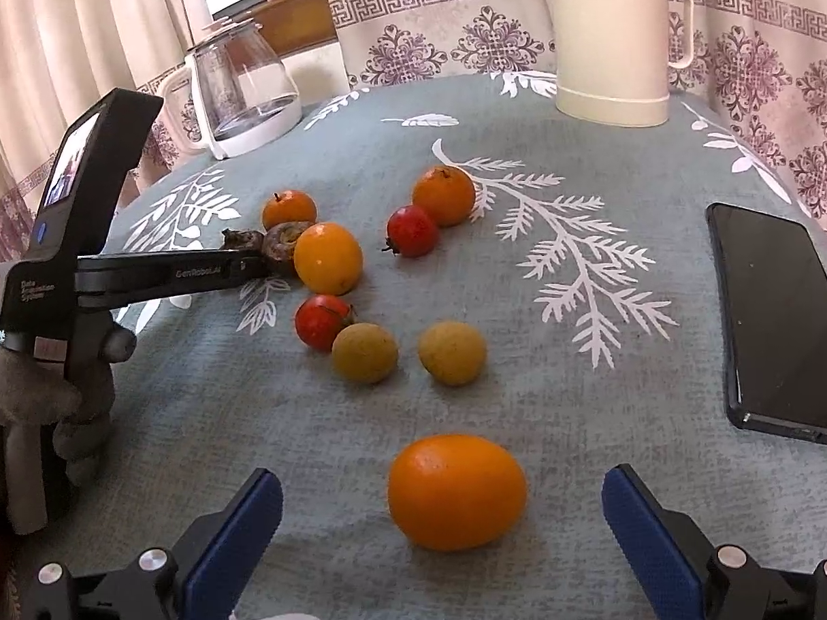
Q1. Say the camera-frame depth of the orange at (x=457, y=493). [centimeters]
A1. around 11.0 cm

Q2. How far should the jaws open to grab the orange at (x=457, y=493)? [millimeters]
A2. around 42 mm

